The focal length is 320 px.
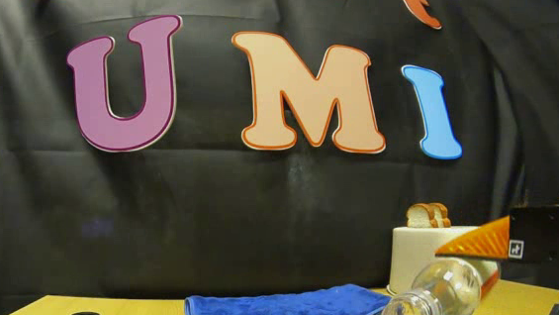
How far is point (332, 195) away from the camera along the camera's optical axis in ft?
2.182

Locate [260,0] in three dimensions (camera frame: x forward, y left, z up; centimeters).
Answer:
(75.8, 0.9, 47.6)

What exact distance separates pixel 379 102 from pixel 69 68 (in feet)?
2.339

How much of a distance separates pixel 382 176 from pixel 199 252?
0.445 m

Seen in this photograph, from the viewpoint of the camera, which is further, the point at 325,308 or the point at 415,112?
the point at 415,112

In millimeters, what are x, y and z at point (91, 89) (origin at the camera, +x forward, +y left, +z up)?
(568, 370, 181)

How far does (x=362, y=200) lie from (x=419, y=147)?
0.233m

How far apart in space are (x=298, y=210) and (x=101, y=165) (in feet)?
1.361

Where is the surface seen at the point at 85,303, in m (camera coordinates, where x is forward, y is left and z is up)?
(0.453, 0.357, -0.308)

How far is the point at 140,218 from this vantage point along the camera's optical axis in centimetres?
56.4

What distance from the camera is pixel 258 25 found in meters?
0.724

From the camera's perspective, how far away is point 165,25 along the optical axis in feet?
1.812

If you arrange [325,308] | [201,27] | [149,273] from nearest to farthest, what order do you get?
[325,308] → [149,273] → [201,27]

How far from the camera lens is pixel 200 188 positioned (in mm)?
602

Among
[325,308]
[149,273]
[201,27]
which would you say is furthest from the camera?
[201,27]

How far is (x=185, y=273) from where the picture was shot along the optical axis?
56.5cm

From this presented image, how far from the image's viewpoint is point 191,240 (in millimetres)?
581

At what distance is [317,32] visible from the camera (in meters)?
0.764

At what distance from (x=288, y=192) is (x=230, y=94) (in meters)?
0.256

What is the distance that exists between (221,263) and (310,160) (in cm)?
30.1

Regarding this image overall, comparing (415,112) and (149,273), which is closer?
(149,273)

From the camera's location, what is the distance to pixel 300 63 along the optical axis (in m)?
0.711

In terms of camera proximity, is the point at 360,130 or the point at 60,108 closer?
the point at 60,108
